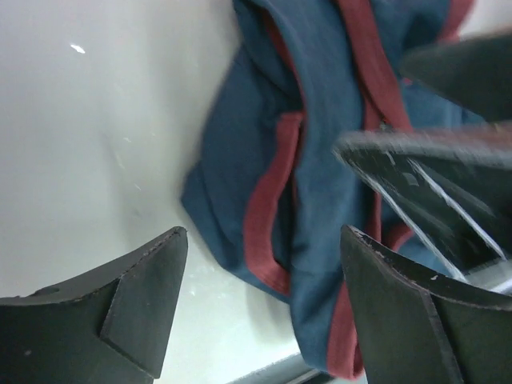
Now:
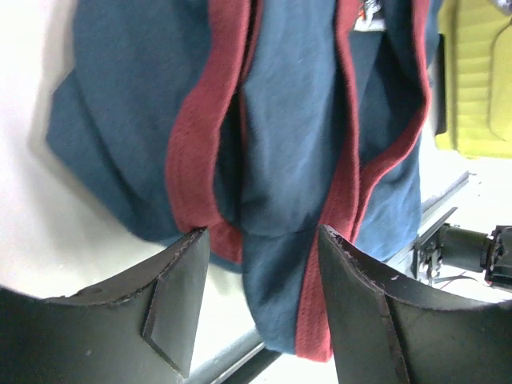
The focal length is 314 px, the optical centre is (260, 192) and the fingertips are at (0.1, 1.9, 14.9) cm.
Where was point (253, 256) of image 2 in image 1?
[297, 286]
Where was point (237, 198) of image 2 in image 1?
[289, 245]
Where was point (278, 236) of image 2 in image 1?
[317, 273]
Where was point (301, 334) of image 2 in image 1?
[331, 352]
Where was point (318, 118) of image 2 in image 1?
[349, 192]
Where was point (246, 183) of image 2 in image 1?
[295, 235]
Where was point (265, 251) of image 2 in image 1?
[307, 283]
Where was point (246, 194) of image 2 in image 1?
[295, 242]
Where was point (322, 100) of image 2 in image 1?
[353, 180]
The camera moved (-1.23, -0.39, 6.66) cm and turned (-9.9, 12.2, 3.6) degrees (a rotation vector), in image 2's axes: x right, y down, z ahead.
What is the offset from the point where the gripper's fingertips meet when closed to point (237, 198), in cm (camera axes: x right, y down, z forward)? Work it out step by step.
Match in image 1: (289, 245)
Lens distortion: small, but the parallax is too slight for a reliable depth
Depth ≈ 14.4 cm
Right of the camera = (x - centre x) · depth / focal length = (237 - 260) · 14.4 / 314 = -1.1 cm
Down from the camera = (y - centre y) · depth / focal length = (198 - 192) · 14.4 / 314 = 0.3 cm
Offset = (right, down, depth) - fingertips = (-1.1, 0.3, 14.4) - (0.1, 1.9, 14.9) = (-1.2, -1.6, -0.5) cm
Between the fingers? maybe
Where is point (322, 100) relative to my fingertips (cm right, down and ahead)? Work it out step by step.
Match in image 1: (353, 180)
Lens distortion: small
Corrected for the turn = (353, 180) rotated by (9.9, -12.2, -3.6) degrees = (282, 122)
Shift in x = 282 - 322 = -40 px
Pixels from centre = 282 - 260 = 22 px
Depth = (focal length · move right - pixels from centre · move ahead) / shift = (314 · (-1.23) - 22 · 6.66) / (-40) = (-386.22 - 146.52) / (-40) = -532.74 / (-40) = 13.3 cm
Right of the camera = (x - centre x) · depth / focal length = (322 - 260) · 13.3 / 314 = 2.6 cm
Down from the camera = (y - centre y) · depth / focal length = (100 - 192) · 13.3 / 314 = -3.9 cm
Offset = (right, down, depth) - fingertips = (2.6, -3.9, 13.3) - (0.1, 1.9, 14.9) = (2.5, -5.8, -1.6) cm
Between the fingers? no
